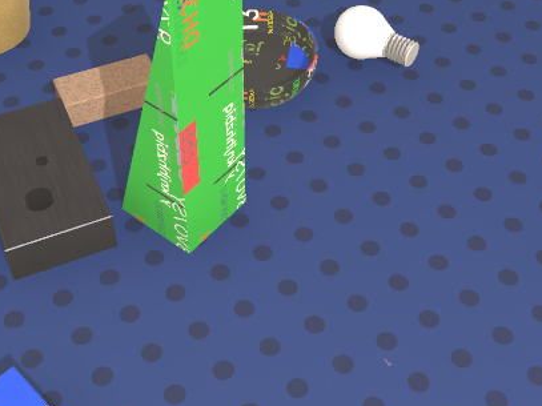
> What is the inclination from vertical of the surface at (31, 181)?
89°
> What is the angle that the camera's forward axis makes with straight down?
41°
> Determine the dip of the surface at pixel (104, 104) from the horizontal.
90°
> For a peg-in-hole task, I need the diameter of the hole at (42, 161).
0.7 cm
